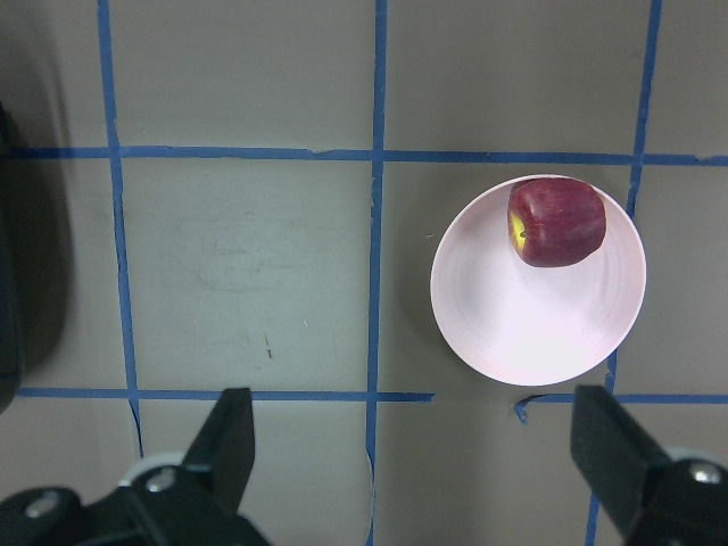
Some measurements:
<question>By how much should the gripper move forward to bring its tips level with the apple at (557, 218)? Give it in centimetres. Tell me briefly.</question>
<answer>The axial distance from the jaws to the apple at (557, 218) is 27.4 cm.</answer>
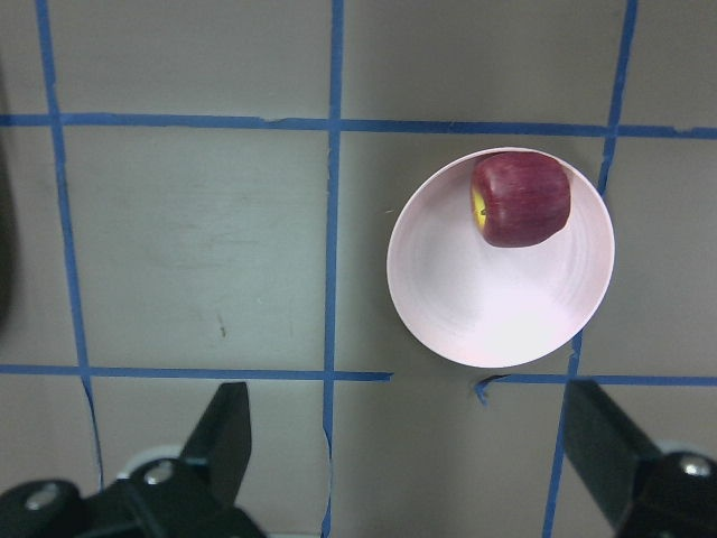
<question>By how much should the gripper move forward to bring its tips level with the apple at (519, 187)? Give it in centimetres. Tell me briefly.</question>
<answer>The axial distance from the jaws to the apple at (519, 187) is 24.6 cm.</answer>
